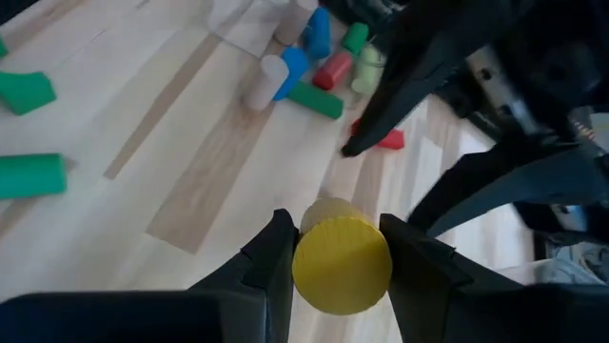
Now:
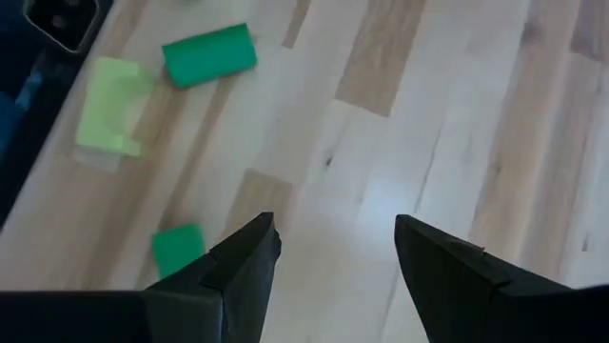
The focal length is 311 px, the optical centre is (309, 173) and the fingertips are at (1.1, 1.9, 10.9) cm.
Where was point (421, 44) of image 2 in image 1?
[236, 193]
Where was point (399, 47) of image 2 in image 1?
[216, 193]
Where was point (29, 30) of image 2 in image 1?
out of view
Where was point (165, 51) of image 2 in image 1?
out of view
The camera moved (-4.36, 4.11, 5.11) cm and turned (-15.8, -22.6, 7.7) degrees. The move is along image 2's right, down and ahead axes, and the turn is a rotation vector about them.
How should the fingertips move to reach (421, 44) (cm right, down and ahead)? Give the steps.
In image 1: (236, 193)
Lens distortion: small
Corrected for the turn = (236, 193) rotated by (15.8, 22.6, -7.7) degrees = (358, 107)
Disparity in x = 358 − 421 = -63 px
Pixels from centre = 358 − 309 = 49 px
Depth = (focal length × move right − pixels from centre × move ahead) ÷ disparity = (311 × (-4.36) − 49 × 5.11) ÷ (-63) = (-1355.96 − 250.39) ÷ (-63) = -1606.35 ÷ (-63) = 25.5 cm
Right of the camera ≈ 9.3 cm
Down from the camera ≈ -10.8 cm
Offset = (right, down, depth) − fingertips = (9.3, -10.8, 25.5) − (1.1, 1.9, 10.9) = (8.2, -12.7, 14.6) cm
Between the fingers? no
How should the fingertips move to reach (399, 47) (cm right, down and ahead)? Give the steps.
In image 1: (216, 193)
Lens distortion: small
Corrected for the turn = (216, 193) rotated by (15.8, 22.6, -7.7) degrees = (339, 110)
Disparity in y = 110 − 47 = 63 px
Pixels from centre = 110 − 173 = -63 px
Depth = (focal length × move down − pixels from centre × move ahead) ÷ disparity = (311 × 4.11 − (-63) × 5.11) ÷ 63 = (1278.21 − (-321.93)) ÷ 63 = 1600.14 ÷ 63 = 25.4 cm
Right of the camera = (x − centre x) × depth ÷ focal length = (399 − 309) × 25.4 ÷ 311 = 7.4 cm
Down from the camera = (y − centre y) × depth ÷ focal length = (47 − 173) × 25.4 ÷ 311 = -10.3 cm
Offset = (right, down, depth) − fingertips = (7.4, -10.3, 25.4) − (1.1, 1.9, 10.9) = (6.3, -12.2, 14.5) cm
Between the fingers? no
